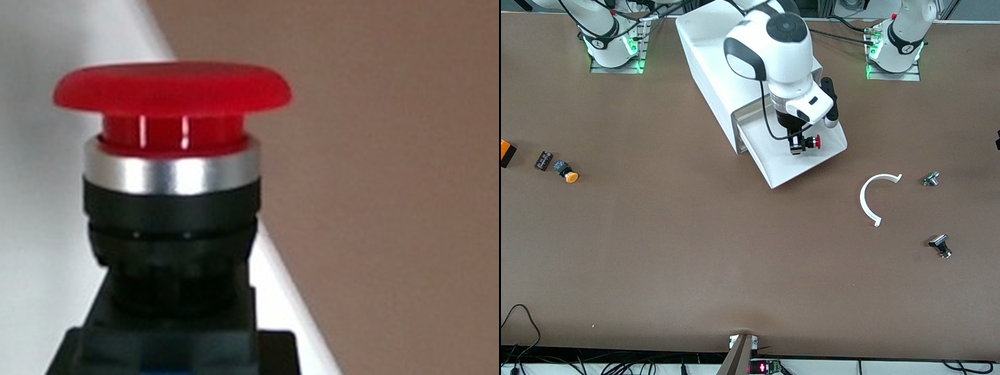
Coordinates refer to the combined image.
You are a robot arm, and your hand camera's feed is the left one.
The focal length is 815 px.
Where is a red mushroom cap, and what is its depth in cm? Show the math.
Position in the image: (172, 92)
Endpoints: (65, 108), (277, 108)
Size in pixels = 277 − 65 = 212 px
Real size ≈ 3.5 cm
Depth = focal length × real size / size in pixels = 815 × 3.5 / 212 = 13.5 cm
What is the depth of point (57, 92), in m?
0.13
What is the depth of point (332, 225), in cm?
42.7
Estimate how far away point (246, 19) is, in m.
0.42
